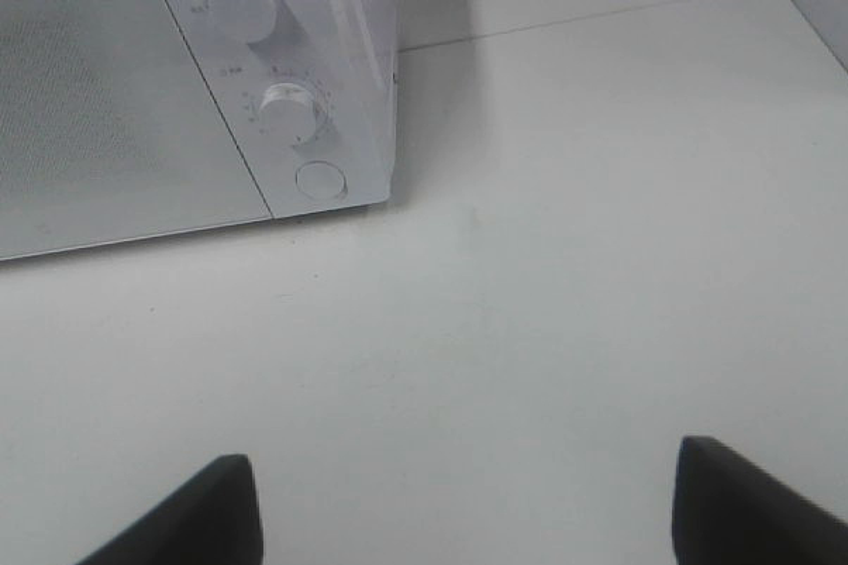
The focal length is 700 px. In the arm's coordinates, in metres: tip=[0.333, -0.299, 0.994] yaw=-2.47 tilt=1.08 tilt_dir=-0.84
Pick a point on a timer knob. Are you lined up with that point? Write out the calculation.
Timer knob: pixel (292, 113)
Going straight down, the gripper lands: below the picture
Gap right in the picture: about -0.109 m
Gap up in the picture: about 0.331 m
Picture right, in the arm's axes = (cos(yaw), sin(yaw)) = (cos(-2.47), sin(-2.47)) = (-0.783, -0.622)
Picture up, in the arm's axes = (-sin(yaw), cos(yaw)) = (0.622, -0.783)
Move = gap right * picture right + gap up * picture up = -0.109 * (-0.783, -0.622) + 0.331 * (0.622, -0.783) = (0.291, -0.191) m
Target = tip + move = (0.333, -0.299) + (0.291, -0.191) = (0.624, -0.490) m
Distance to move = sqrt(0.291^2 + (-0.191)^2) = 0.348 m
Lined up (within 0.02 m)? 0.348 >= 0.02, so no
